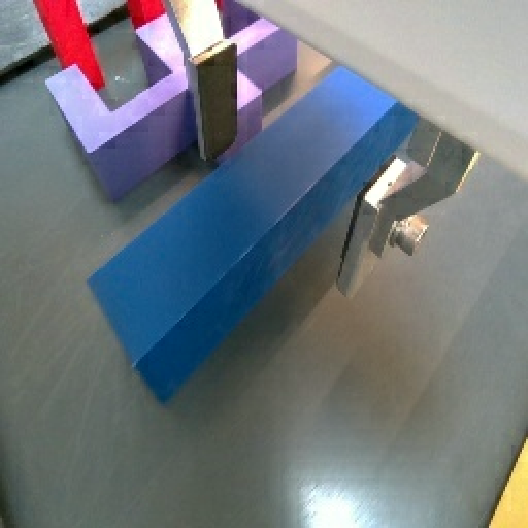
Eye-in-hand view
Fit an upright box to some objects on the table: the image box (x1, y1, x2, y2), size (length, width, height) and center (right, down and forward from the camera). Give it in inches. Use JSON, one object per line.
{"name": "blue rectangular block", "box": [89, 68, 417, 400], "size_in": [7.1, 1.5, 1.4], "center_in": [0.4, -1.0, 6.6]}

